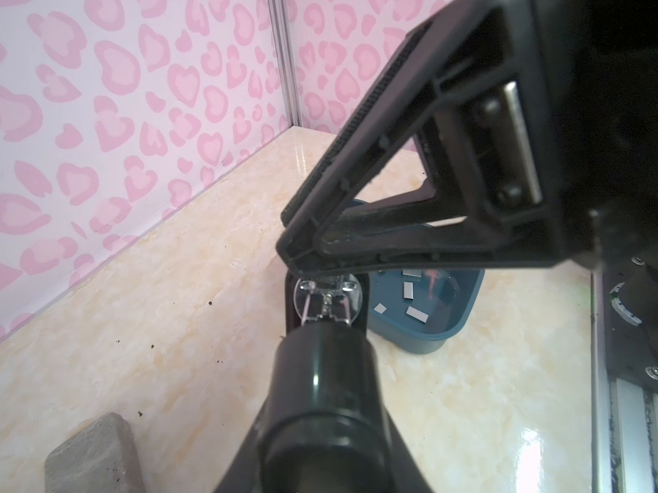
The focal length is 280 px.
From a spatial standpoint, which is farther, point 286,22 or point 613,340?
point 286,22

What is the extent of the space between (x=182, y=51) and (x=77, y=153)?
263 millimetres

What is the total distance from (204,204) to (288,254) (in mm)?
566

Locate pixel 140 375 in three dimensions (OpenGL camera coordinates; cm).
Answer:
(-24.5, -15.7, -35.3)

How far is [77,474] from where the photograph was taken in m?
0.258

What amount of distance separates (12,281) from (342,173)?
1.992ft

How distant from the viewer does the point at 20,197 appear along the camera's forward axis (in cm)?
39.8

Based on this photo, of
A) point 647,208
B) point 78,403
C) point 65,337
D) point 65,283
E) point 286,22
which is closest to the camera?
point 647,208

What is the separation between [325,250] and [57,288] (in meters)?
0.601

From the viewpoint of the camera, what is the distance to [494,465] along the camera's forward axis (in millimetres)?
273

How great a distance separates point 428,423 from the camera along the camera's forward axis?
0.300 m

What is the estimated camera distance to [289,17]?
0.684 m

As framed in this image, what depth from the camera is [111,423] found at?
0.286 metres

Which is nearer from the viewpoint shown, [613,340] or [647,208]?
[647,208]

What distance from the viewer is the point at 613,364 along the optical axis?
319mm

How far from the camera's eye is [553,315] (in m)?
0.371

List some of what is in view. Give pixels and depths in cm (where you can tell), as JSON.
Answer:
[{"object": "staples", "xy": [416, 313], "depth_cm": 37.7}, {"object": "stapler", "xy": [321, 375]}, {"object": "blue tray", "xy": [428, 343], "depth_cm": 30.5}]

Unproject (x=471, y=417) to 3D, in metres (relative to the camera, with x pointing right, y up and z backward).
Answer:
(0.153, -0.172, -0.301)
